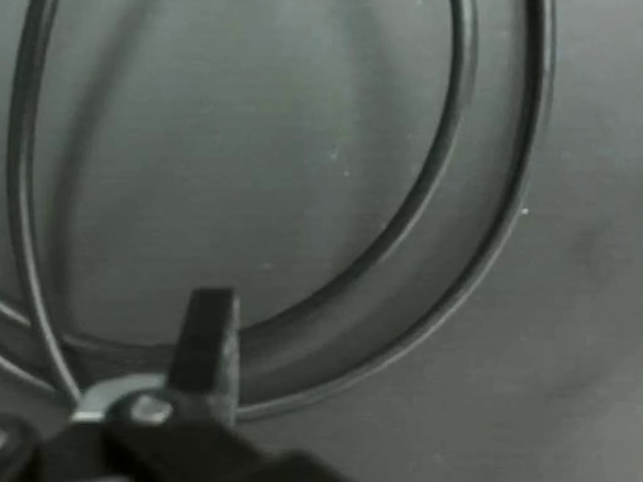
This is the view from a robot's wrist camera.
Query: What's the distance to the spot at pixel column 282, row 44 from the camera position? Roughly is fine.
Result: Roughly 22 cm.
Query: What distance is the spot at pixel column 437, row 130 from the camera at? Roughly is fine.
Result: I'd say 23 cm.
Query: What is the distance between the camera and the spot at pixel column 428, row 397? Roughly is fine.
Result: Roughly 24 cm.
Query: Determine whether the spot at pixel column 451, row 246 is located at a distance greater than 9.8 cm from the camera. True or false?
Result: True
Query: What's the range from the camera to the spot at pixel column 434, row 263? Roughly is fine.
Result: I'd say 23 cm.
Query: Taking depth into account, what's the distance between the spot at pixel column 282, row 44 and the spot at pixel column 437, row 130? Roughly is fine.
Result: Somewhere around 4 cm.
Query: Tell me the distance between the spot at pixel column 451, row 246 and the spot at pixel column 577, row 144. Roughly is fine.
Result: roughly 4 cm
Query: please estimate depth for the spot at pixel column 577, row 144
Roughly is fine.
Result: It's 23 cm away.
